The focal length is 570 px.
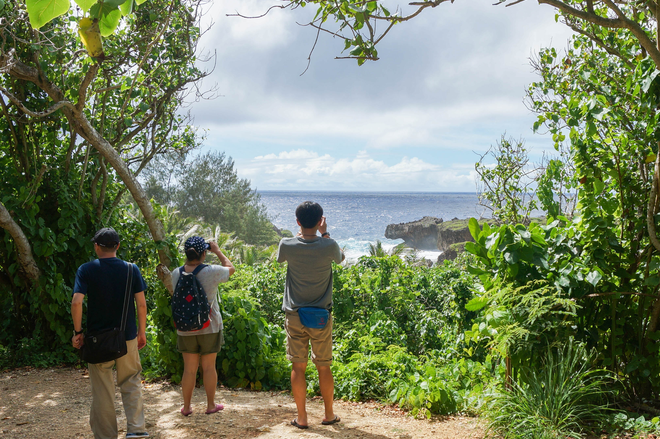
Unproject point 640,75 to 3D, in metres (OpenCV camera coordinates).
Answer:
(2.42, -1.12, 4.28)

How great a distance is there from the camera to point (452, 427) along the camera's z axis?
4.66 meters

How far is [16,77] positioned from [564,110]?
652 centimetres

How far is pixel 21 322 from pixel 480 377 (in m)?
6.50

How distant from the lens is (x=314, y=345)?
15.1ft

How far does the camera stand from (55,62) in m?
8.09

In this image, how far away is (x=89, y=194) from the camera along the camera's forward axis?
8570 millimetres

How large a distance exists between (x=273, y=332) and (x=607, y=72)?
5220mm

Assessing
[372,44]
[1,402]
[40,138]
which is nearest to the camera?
[372,44]

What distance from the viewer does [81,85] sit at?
693 centimetres

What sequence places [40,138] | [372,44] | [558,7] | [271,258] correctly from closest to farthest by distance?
[558,7]
[372,44]
[40,138]
[271,258]

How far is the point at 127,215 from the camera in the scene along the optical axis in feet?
29.4

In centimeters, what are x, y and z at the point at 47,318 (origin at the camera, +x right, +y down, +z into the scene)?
(-373, 133, 785)

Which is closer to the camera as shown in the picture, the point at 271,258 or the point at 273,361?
the point at 273,361

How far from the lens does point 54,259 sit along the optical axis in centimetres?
802

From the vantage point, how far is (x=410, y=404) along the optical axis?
5.24m

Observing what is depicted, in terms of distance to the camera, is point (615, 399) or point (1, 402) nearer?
point (615, 399)

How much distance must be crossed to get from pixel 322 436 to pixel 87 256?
5121 mm

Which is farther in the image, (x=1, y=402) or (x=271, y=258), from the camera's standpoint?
(x=271, y=258)

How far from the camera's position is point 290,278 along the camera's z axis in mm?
4651

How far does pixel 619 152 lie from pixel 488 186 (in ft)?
28.7

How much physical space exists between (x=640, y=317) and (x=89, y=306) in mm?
4328

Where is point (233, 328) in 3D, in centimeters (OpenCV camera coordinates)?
(-109, 125, 655)
